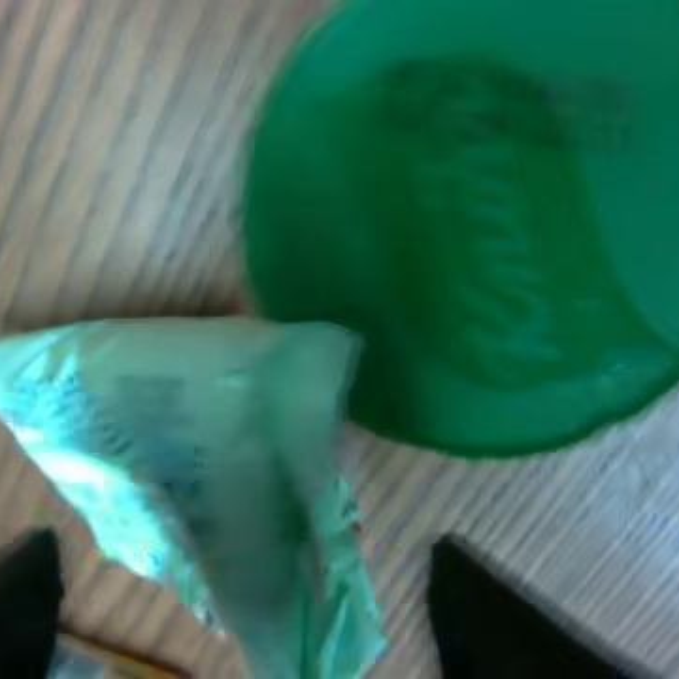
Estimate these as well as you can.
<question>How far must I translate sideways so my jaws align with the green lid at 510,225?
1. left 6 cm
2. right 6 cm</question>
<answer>2</answer>
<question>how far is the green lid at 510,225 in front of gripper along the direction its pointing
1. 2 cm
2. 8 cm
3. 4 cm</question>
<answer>2</answer>
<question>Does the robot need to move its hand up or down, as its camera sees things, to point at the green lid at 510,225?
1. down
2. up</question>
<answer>2</answer>
